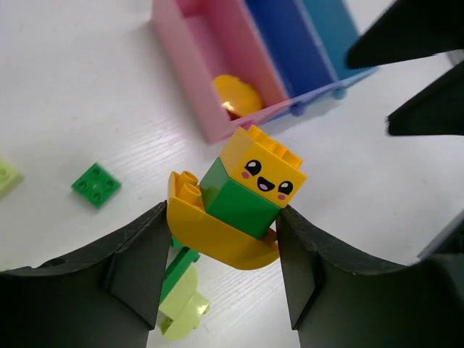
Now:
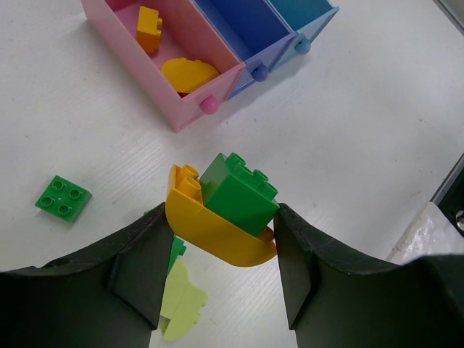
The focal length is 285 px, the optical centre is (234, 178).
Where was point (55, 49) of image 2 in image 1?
[116, 42]
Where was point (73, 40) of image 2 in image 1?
[134, 37]
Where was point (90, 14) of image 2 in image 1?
[156, 16]
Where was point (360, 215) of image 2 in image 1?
hidden
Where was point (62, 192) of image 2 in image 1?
[98, 180]
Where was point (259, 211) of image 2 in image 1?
moved
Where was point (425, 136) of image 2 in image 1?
[424, 197]
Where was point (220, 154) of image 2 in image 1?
moved
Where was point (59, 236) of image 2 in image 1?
[84, 219]
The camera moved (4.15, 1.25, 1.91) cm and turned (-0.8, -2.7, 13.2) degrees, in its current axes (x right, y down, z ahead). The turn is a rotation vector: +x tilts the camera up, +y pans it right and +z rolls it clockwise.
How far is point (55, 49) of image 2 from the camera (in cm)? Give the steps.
In image 1: (116, 42)
Lens distortion: small
Corrected for the turn = (116, 42) rotated by (0.8, 2.7, -13.2) degrees = (103, 69)
Shift in x = 103 - 55 = 48 px
Pixels from centre = 103 - 234 = -131 px
Depth = (focal length * move right - pixels from centre * move ahead) / shift = (285 * 4.15 - (-131) * 1.91) / 48 = (1182.75 - (-250.21)) / 48 = 1432.96 / 48 = 29.9 cm
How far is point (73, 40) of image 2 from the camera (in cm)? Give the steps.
In image 1: (134, 37)
Lens distortion: small
Corrected for the turn = (134, 37) rotated by (0.8, 2.7, -13.2) degrees = (119, 59)
Shift in x = 119 - 73 = 46 px
Pixels from centre = 119 - 234 = -115 px
Depth = (focal length * move right - pixels from centre * move ahead) / shift = (285 * 4.15 - (-115) * 1.91) / 46 = (1182.75 - (-219.65)) / 46 = 1402.4 / 46 = 30.5 cm
